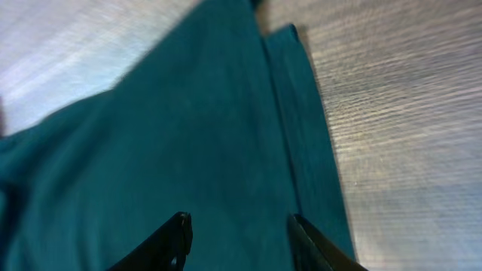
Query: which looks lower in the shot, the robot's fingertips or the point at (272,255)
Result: the point at (272,255)
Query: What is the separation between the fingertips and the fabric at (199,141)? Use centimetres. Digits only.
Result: 8.4
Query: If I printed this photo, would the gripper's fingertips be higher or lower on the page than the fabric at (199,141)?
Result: lower
